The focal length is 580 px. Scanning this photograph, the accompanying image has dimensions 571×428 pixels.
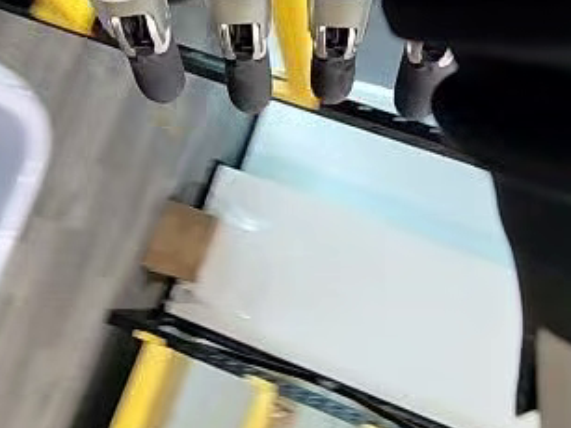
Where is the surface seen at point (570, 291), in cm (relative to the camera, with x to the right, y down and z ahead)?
(3.0, 0.8, 6.2)

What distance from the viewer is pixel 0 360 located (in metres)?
1.050

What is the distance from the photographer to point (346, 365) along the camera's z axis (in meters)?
1.578

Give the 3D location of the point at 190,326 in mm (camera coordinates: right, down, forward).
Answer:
(-255, 303, 1557)

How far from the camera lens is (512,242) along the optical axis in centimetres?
7.0

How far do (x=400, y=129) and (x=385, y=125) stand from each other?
0.020 meters

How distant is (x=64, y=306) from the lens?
1.188 m

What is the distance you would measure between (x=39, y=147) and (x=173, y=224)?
3.725ft

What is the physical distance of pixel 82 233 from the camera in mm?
1194

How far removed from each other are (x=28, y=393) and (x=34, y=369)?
0.159 feet

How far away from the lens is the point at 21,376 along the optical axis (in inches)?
43.83

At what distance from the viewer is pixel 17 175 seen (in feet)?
1.288

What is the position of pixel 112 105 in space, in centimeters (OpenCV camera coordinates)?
(-35.0, -22.0, 117.7)

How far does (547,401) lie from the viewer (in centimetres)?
7.1

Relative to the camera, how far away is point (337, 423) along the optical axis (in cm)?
142.5
